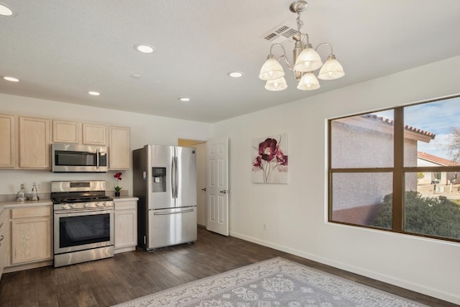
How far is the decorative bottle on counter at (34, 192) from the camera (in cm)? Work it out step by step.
Opposite edges: (34, 182), (34, 201)
Real size ≈ 28.8 cm
Size in the image = 201 - 182 = 19 px
Focal length ≈ 260 px
Distance = focal length * real size / size in the image = 260 * 28.8 / 19 = 394.1 cm
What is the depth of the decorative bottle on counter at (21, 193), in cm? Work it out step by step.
Opposite edges: (21, 183), (21, 201)
Real size ≈ 26.4 cm
Size in the image = 201 - 183 = 18 px
Distance = focal length * real size / size in the image = 260 * 26.4 / 18 = 381.3 cm
